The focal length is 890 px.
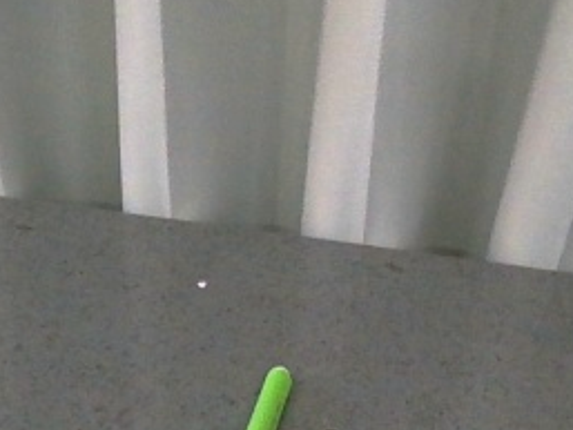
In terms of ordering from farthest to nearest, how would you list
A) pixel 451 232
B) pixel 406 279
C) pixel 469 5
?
pixel 451 232, pixel 406 279, pixel 469 5

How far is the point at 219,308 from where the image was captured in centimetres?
59.5

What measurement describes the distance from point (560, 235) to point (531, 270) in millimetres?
34

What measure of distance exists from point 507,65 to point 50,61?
33.5cm

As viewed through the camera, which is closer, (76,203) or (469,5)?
(469,5)

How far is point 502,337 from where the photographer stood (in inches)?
23.34

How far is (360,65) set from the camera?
1.968 feet

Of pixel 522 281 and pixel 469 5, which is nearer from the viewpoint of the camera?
pixel 469 5

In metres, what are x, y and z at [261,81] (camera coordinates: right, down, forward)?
(-0.018, -0.097, 0.660)

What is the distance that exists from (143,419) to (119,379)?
0.129 feet

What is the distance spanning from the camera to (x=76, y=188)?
733 millimetres

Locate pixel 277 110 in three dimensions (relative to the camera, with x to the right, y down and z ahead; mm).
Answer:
(-7, -77, 671)

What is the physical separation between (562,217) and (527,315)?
7.9cm

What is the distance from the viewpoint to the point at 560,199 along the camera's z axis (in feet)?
2.097

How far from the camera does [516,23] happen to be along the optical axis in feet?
2.004

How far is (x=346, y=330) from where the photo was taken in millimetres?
586

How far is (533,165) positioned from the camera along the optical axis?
63.7cm

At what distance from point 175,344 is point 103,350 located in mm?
45

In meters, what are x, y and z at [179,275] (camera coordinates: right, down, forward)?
(-0.076, 0.043, 0.627)

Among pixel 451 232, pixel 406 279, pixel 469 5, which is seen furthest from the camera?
pixel 451 232

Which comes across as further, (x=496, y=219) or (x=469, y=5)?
(x=496, y=219)

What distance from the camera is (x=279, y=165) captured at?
69.5cm

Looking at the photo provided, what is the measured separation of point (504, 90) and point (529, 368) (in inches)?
7.79
